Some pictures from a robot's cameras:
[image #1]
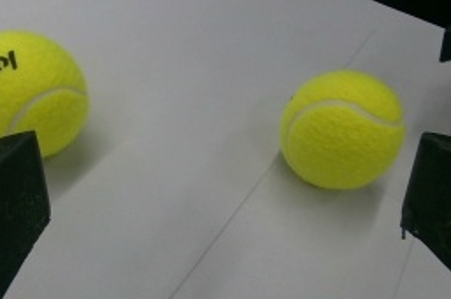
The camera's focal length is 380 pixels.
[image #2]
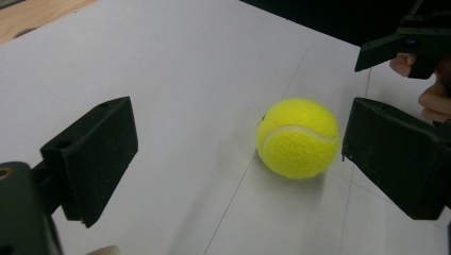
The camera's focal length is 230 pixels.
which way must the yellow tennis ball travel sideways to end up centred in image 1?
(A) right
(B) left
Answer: B
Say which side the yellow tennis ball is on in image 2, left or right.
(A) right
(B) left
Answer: A
